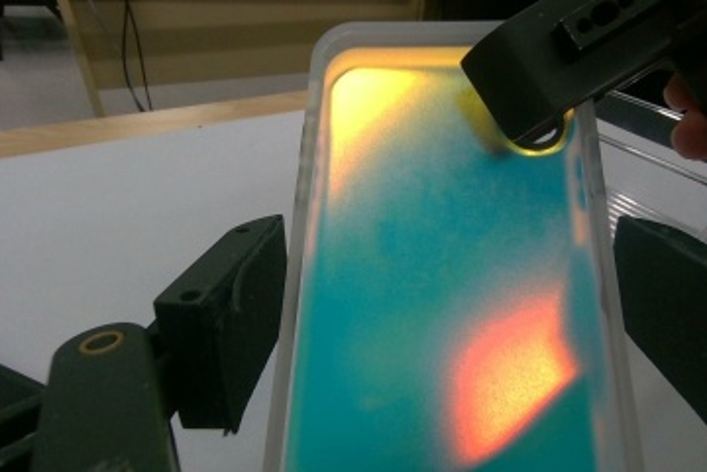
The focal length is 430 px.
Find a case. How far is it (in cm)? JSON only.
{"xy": [431, 246], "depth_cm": 8.8}
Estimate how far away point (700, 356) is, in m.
0.071
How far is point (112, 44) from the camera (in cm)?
133.4
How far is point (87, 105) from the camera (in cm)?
134.2
